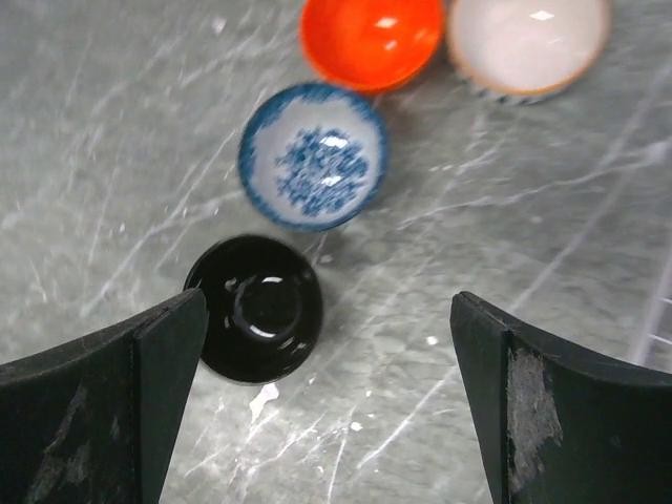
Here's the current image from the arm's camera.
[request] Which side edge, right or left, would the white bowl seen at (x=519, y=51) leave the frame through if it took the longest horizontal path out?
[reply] left
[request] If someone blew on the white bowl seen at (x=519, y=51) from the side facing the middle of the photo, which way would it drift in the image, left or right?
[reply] right
